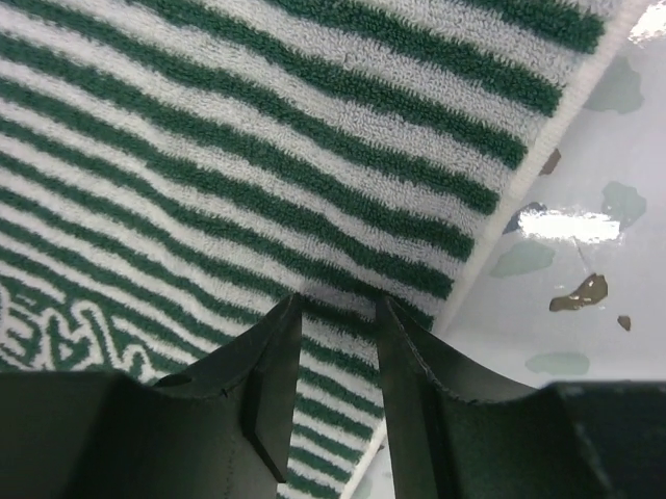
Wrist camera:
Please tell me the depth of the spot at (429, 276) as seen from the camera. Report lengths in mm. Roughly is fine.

143 millimeters.

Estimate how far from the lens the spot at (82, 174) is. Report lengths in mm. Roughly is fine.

165 millimeters.

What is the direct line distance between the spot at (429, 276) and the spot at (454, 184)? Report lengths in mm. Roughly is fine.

33 millimeters.

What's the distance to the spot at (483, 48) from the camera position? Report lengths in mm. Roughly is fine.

111 millimeters.

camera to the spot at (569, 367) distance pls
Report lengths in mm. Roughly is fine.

147 millimeters.

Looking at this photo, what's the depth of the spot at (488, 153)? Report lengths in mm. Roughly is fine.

122 millimeters.

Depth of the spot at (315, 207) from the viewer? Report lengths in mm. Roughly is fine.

142 millimeters.

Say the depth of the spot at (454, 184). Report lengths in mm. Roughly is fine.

128 millimeters.

